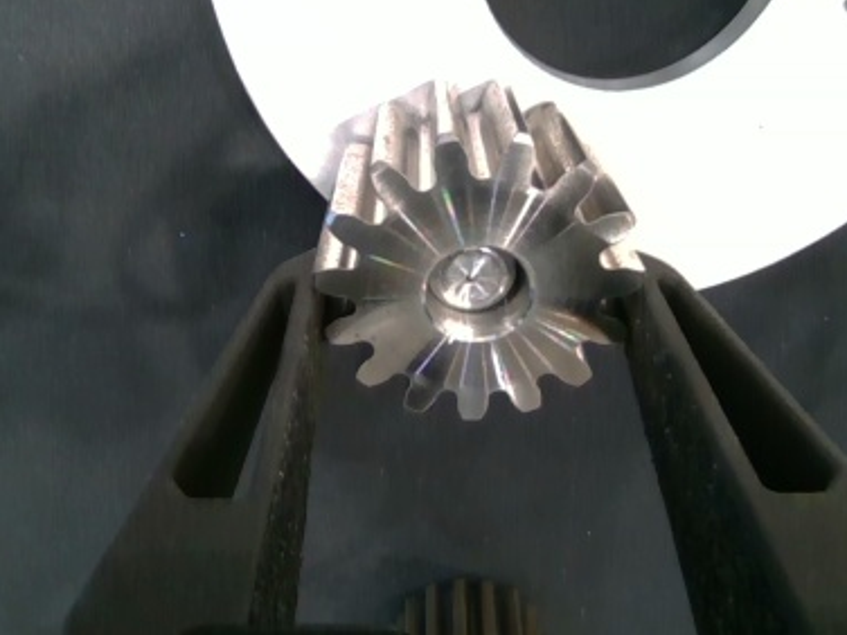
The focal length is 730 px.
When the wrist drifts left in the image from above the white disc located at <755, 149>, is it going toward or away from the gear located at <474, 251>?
Toward.
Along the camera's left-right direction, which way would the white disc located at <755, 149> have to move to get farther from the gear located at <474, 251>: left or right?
Right.
